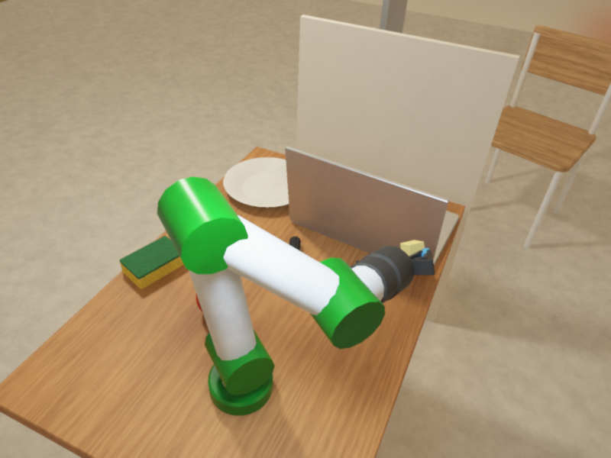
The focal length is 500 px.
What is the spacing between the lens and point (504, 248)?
236.3cm

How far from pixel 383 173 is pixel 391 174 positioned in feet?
0.096

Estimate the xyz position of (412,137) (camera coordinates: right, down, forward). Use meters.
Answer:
(0.334, -0.289, 1.567)

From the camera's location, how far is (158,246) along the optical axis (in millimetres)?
1062

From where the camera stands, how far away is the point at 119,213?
2444 millimetres

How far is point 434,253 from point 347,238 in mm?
202

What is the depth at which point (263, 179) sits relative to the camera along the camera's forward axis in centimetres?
132.8

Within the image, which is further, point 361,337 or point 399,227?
point 399,227

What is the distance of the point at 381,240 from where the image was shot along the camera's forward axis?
3.534 ft

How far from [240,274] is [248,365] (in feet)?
0.664

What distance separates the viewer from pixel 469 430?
1653 millimetres

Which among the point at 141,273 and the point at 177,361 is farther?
the point at 141,273

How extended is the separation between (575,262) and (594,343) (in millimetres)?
480

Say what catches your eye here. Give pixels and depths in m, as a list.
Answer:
- plate (258, 182): 1.313 m
- sponge (151, 262): 1.026 m
- laptop (363, 206): 1.034 m

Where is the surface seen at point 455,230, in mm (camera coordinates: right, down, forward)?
(362, 3, 1203)

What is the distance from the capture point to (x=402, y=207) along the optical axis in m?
0.981

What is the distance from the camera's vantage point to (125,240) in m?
2.293

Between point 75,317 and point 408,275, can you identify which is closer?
point 408,275
